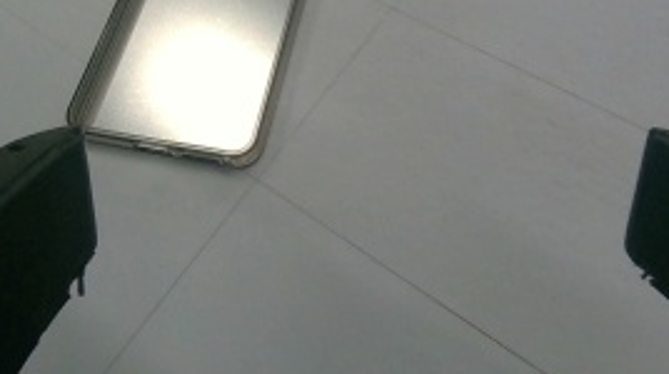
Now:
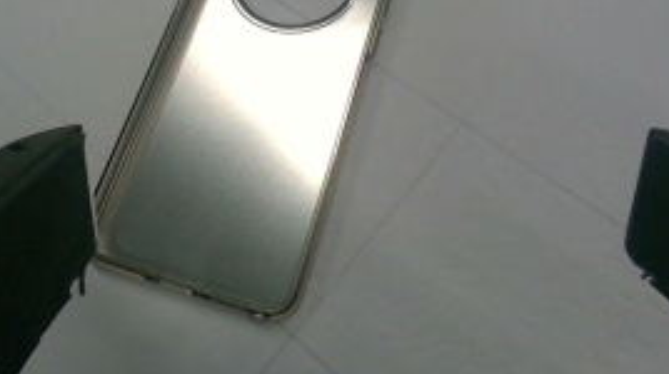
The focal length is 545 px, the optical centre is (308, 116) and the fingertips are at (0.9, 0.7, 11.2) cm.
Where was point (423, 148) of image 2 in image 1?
[357, 29]
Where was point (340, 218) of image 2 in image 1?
[292, 86]
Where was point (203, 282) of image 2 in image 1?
[177, 142]
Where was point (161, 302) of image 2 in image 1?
[141, 165]
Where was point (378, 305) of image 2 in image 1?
[328, 148]
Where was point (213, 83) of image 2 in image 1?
out of view
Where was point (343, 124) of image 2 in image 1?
[289, 18]
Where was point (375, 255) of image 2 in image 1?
[325, 112]
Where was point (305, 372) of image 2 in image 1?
[269, 206]
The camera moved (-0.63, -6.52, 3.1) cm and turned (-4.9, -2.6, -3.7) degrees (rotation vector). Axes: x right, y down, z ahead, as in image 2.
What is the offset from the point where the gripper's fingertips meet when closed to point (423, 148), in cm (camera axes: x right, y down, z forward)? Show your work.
Same point in image 1: (357, 29)
Lens distortion: small
Without the rotation = (357, 29) rotated by (4.9, 2.6, 3.7) degrees = (390, -16)
Shift in y = -16 − 148 = -164 px
Pixels from centre = -16 − 116 = -132 px
Depth = (focal length × move down − pixels from centre × move ahead) / shift = (545 × (-6.52) − (-132) × 3.1) / (-164) = (-3553.4 − (-409.2)) / (-164) = -3144.2 / (-164) = 19.2 cm
Right of the camera = (x − centre x) × depth / focal length = (423 − 308) × 19.2 / 545 = 4.1 cm
Down from the camera = (y − centre y) × depth / focal length = (148 − 116) × 19.2 / 545 = 1.1 cm
From the fingertips = (right, down, depth) − fingertips = (4.1, 1.1, 19.2) − (0.9, 0.7, 11.2) = (3.2, 0.4, 8.0) cm
Is that point where the fingertips would close? no
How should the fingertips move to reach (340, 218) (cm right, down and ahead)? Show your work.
Same point in image 1: (292, 86)
Lens distortion: small
Without the rotation = (292, 86) rotated by (4.9, 2.6, 3.7) degrees = (320, 39)
Shift in y = 39 − 218 = -179 px
Pixels from centre = 39 − 116 = -77 px
Depth = (focal length × move down − pixels from centre × move ahead) / shift = (545 × (-6.52) − (-77) × 3.1) / (-179) = (-3553.4 − (-238.7)) / (-179) = -3314.7 / (-179) = 18.5 cm
Right of the camera = (x − centre x) × depth / focal length = (340 − 308) × 18.5 / 545 = 1.1 cm
Down from the camera = (y − centre y) × depth / focal length = (218 − 116) × 18.5 / 545 = 3.5 cm
From the fingertips = (right, down, depth) − fingertips = (1.1, 3.5, 18.5) − (0.9, 0.7, 11.2) = (0.2, 2.8, 7.3) cm
Is that point where the fingertips would close? no
